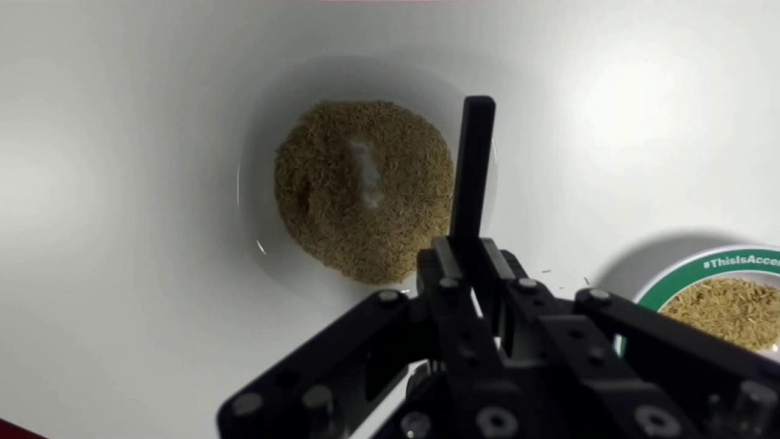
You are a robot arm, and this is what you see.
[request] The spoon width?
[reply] About 11 millimeters.
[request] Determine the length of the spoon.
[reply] About 55 millimeters.
